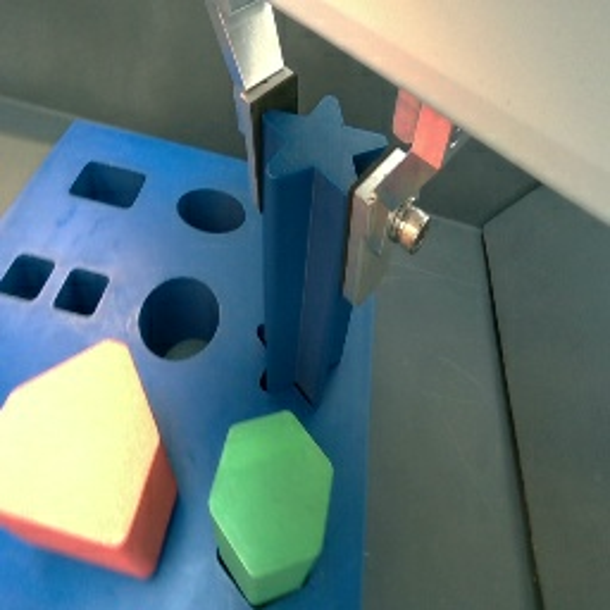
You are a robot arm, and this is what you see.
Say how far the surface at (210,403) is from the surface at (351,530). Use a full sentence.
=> The segment joining the surface at (210,403) and the surface at (351,530) has a length of 8.0 centimetres.
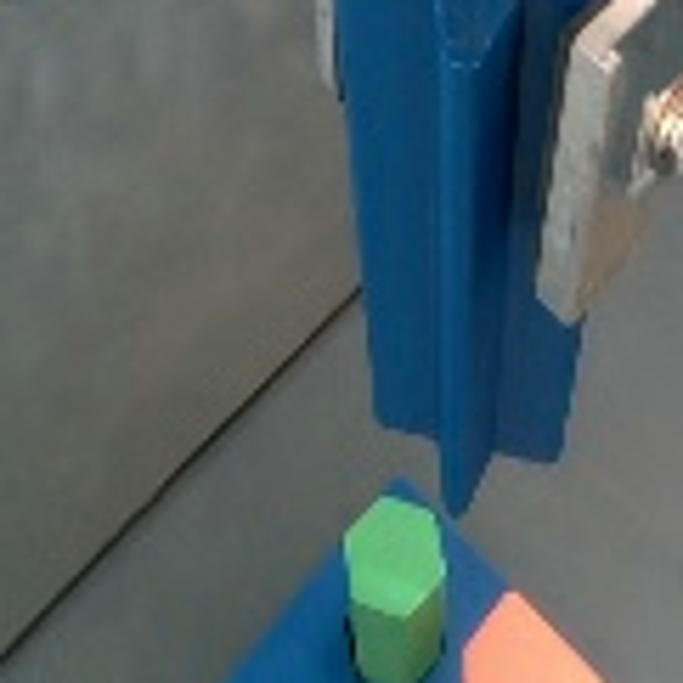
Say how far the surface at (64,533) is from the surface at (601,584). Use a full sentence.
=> The segment joining the surface at (64,533) and the surface at (601,584) has a length of 27.0 centimetres.
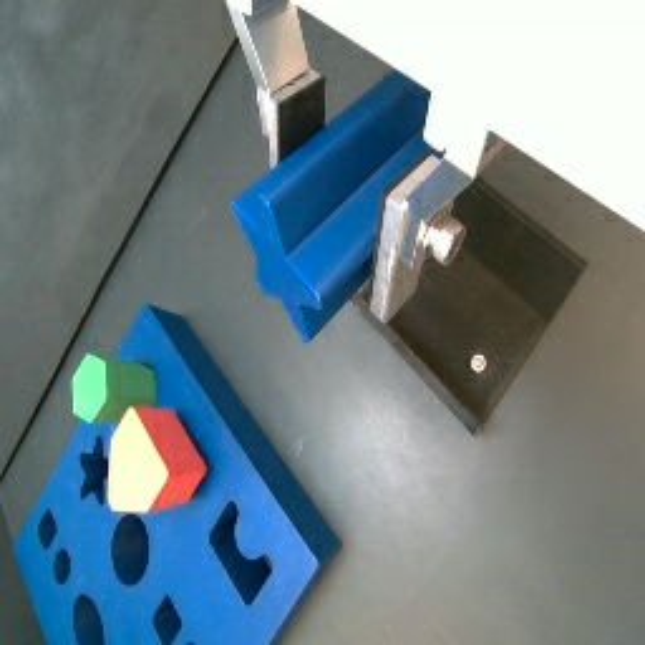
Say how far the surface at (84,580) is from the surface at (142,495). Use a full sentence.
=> The segment joining the surface at (84,580) and the surface at (142,495) has a length of 14.0 centimetres.
